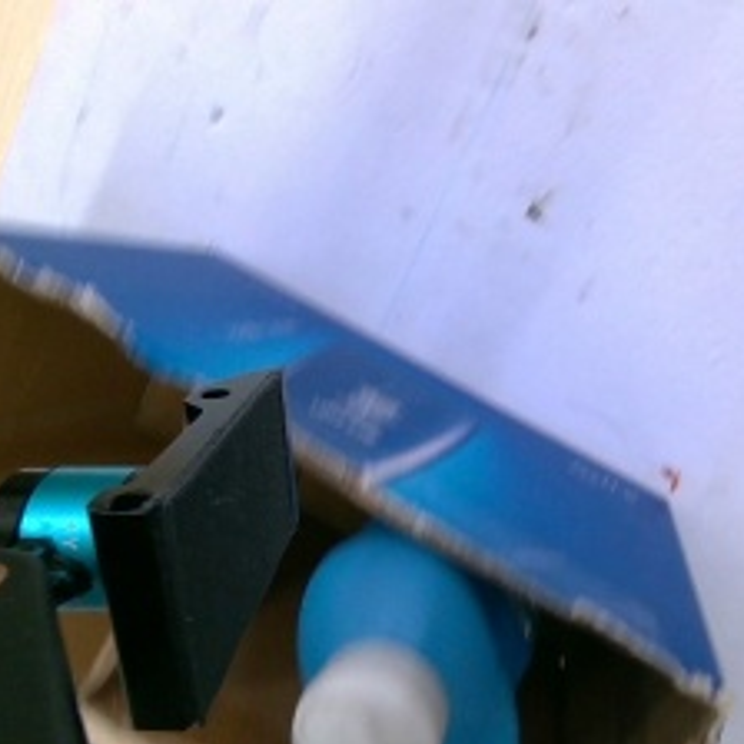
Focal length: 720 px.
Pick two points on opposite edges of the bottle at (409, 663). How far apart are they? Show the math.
Physical span ≈ 5.8 cm
Edge pixels: (301, 657), (523, 671)
Span in pixels = sqrt((523 - 301)^2 + (671 - 657)^2) = 222 px
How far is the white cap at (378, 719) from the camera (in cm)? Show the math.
Physical span ≈ 3.3 cm
Edge pixels: (297, 719), (446, 719)
Span in pixels = 446 - 297 = 149 px
Depth = focal length * physical span / span in pixels = 720 * 3.3 / 149 = 15.9 cm
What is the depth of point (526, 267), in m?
0.325
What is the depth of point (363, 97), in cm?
32.2
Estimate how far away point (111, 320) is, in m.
0.186
